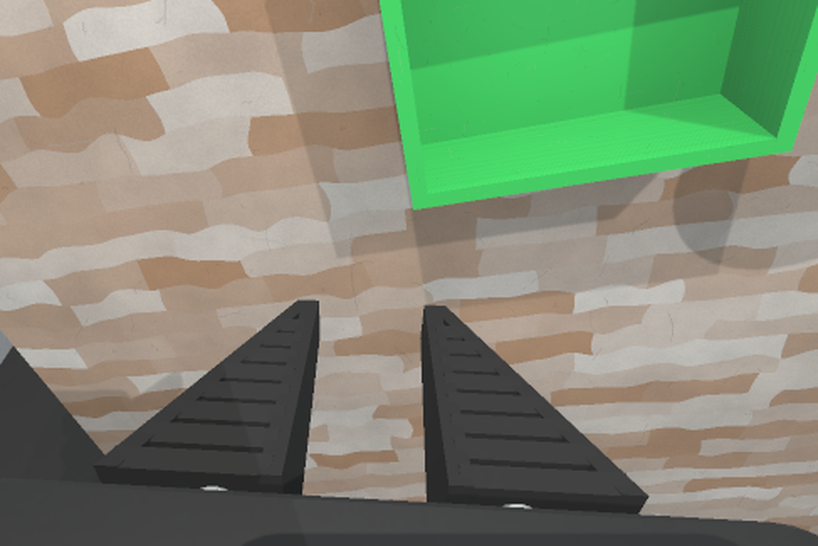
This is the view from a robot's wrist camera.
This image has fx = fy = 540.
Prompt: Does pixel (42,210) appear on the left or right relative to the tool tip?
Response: left

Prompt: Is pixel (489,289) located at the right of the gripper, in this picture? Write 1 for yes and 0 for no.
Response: 1

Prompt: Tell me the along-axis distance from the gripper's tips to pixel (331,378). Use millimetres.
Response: 112 mm

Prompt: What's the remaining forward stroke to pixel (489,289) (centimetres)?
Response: 11.1 cm

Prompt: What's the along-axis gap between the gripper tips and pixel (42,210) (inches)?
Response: 4.1 in

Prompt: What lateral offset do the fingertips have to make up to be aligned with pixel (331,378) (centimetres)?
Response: left 2.0 cm

